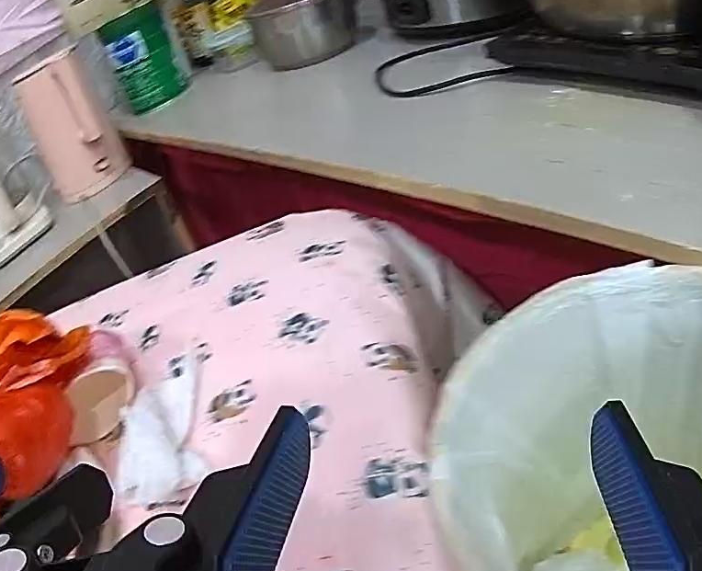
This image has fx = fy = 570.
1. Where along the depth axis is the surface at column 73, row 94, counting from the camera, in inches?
Approximately 31.0 in.
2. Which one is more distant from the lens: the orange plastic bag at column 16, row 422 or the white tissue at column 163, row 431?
The white tissue.
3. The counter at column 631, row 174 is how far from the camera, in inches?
Approximately 15.2 in.
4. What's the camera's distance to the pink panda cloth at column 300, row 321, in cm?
Approximately 41.2 cm.
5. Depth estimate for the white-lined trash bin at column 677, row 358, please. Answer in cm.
Approximately 34.3 cm.
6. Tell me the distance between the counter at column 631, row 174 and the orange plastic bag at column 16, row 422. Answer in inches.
Approximately 17.8 in.
